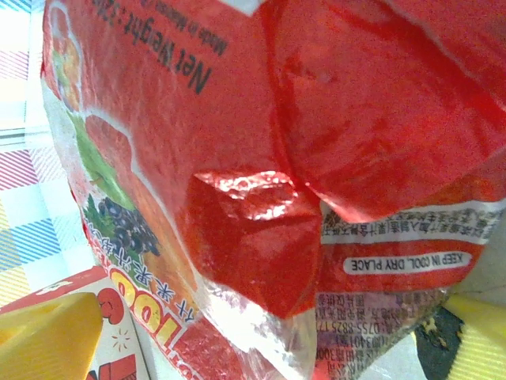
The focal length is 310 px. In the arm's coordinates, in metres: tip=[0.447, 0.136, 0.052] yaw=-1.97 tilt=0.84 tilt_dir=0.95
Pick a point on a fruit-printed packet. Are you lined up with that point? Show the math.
Fruit-printed packet: pixel (283, 165)
Where the gripper would land if it went straight down: (254, 308)
Offset right in the picture ≈ 0.029 m
Offset up in the picture ≈ 0.050 m
Picture right, in the arm's axes = (cos(yaw), sin(yaw)) = (cos(-1.97), sin(-1.97)) = (-0.389, -0.921)
Picture up, in the arm's axes = (-sin(yaw), cos(yaw)) = (0.921, -0.389)
Move = offset right × picture right + offset up × picture up = 0.029 × (-0.389, -0.921) + 0.050 × (0.921, -0.389) = (0.035, -0.046) m
Goal = tip + move = (0.447, 0.136) + (0.035, -0.046) = (0.482, 0.090) m
Distance to move = √(0.035² + (-0.046)²) = 0.058 m
Lined up (within 0.02 m)? 0.058 ≥ 0.02, so no
